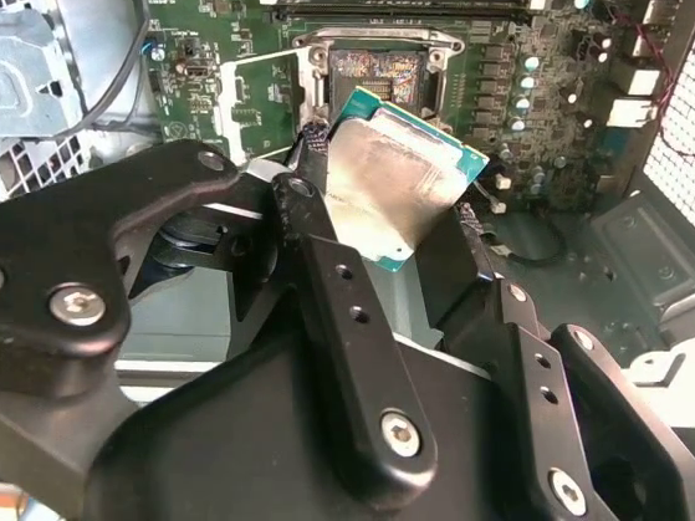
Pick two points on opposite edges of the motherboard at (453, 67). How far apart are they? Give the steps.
Actual span ≈ 29.8 cm
Edge pixels: (151, 67), (655, 67)
Span in pixels = 655 - 151 = 504 px
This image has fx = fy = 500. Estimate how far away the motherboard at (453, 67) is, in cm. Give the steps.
Depth = focal length * actual span / span in pixels = 500 * 29.8 / 504 = 29.6 cm
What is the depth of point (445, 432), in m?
0.074
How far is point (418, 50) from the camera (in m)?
0.294
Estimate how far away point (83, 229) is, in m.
0.071
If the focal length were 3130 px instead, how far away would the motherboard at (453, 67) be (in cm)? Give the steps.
Depth = focal length * actual span / span in pixels = 3130 * 29.8 / 504 = 185.1 cm
